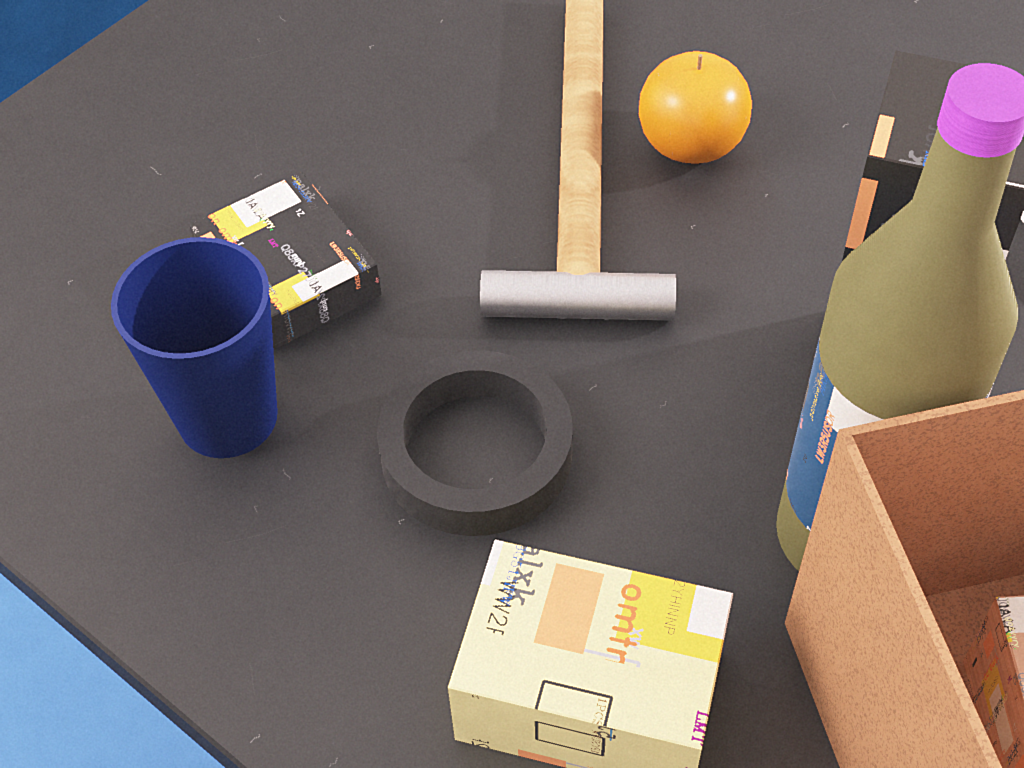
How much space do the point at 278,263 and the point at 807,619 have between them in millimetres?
358

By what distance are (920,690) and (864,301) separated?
154 mm

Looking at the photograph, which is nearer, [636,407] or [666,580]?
[666,580]

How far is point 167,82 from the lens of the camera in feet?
3.184

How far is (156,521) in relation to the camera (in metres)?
0.770

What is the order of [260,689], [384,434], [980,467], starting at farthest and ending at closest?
[384,434]
[260,689]
[980,467]

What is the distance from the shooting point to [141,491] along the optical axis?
2.562ft

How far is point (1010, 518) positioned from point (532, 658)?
0.233 metres

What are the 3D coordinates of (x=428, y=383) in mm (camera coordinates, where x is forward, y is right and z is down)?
(789, -45, 0)

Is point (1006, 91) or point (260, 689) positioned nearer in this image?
point (1006, 91)

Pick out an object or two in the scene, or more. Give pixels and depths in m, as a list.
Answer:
- box [587, 663]: 0.652 m
- cup [197, 316]: 0.782 m

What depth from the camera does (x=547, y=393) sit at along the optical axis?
784mm

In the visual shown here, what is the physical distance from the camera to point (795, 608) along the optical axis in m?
0.703

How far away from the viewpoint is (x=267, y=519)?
2.523 feet

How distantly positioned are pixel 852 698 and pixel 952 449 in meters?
0.119

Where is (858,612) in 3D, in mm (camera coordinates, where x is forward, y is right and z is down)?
(611, 145, 95)

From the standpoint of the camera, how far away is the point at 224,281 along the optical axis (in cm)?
76.4

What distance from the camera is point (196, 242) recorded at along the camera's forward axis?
74.6 cm
